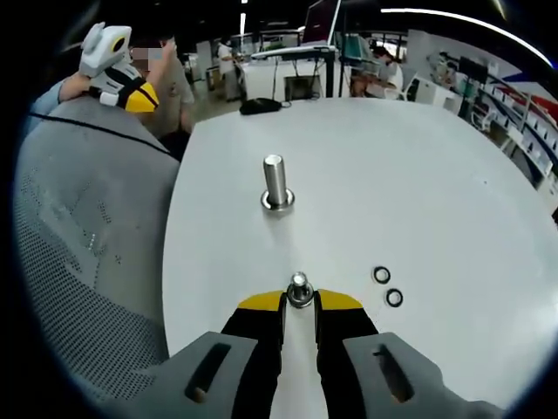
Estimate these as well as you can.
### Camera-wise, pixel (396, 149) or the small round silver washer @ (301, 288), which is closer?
the small round silver washer @ (301, 288)

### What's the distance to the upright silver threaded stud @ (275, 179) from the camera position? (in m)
About 0.174 meters.

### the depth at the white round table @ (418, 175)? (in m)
Around 0.248 meters.

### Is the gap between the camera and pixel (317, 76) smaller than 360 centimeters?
yes

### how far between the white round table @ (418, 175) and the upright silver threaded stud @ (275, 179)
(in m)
I get 0.238 meters.

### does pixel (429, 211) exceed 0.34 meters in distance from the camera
no

